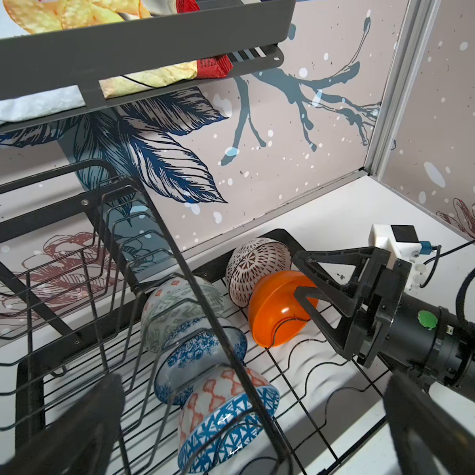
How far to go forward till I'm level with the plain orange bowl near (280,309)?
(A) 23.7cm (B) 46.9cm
(A) 23.7cm
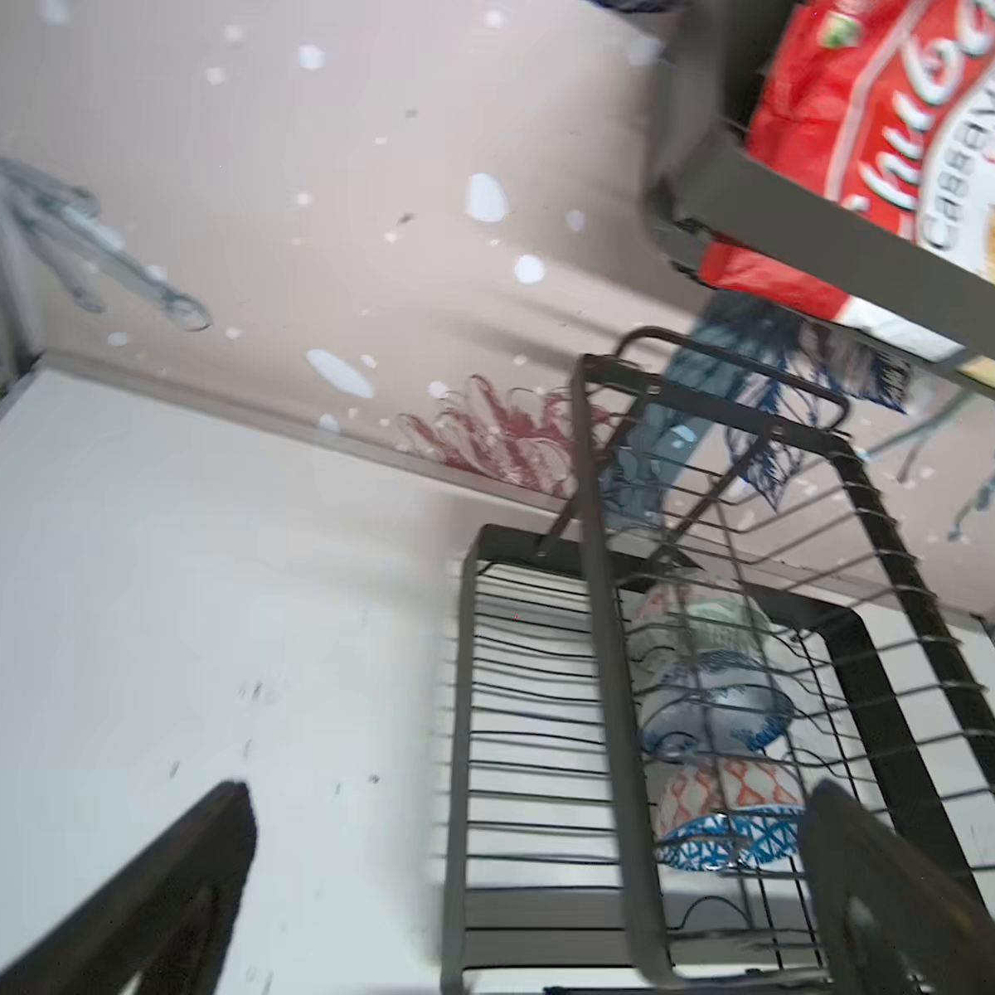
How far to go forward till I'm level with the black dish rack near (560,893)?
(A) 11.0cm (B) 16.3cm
(B) 16.3cm
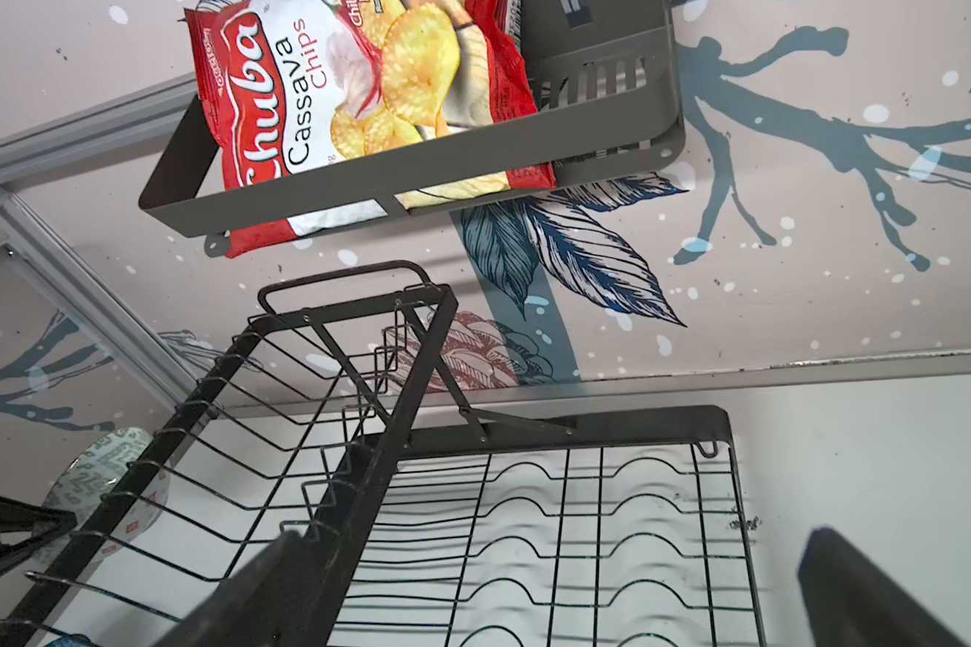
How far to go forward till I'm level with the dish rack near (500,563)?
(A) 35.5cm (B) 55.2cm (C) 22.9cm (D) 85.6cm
(C) 22.9cm
